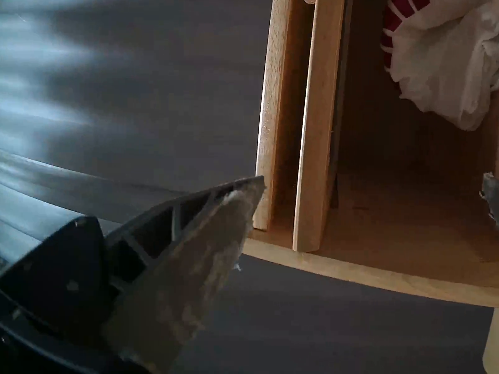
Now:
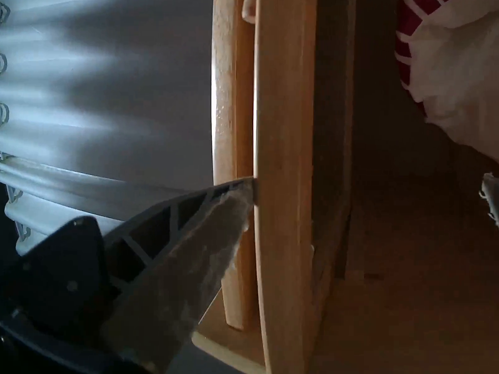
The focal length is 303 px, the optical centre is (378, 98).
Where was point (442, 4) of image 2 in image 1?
[416, 12]
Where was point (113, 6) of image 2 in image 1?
[102, 3]
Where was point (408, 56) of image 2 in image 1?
[391, 46]
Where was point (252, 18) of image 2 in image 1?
[311, 0]
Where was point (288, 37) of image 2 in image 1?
[332, 13]
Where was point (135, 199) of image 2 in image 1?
[106, 195]
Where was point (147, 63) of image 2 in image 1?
[130, 61]
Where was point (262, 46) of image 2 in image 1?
[317, 16]
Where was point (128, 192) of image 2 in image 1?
[100, 187]
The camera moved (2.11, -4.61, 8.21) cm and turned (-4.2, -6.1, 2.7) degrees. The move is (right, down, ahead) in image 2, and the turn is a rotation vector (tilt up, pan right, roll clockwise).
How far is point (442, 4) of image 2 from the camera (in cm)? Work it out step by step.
In image 1: (416, 12)
Lens distortion: small
Without the rotation = (416, 12) rotated by (4.2, 6.1, -2.7) degrees = (446, -17)
Disparity in y = -17 - 4 = -21 px
Pixels from centre = -17 - 98 = -115 px
Depth = (focal length × move down - pixels from centre × move ahead) / disparity = (303 × (-4.61) - (-115) × 8.21) / (-21) = (-1396.83 - (-944.15)) / (-21) = -452.68 / (-21) = 21.6 cm
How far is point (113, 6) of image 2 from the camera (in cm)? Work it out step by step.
In image 1: (102, 3)
Lens distortion: too large to triangulate
Estimated depth ≈ 94.0 cm
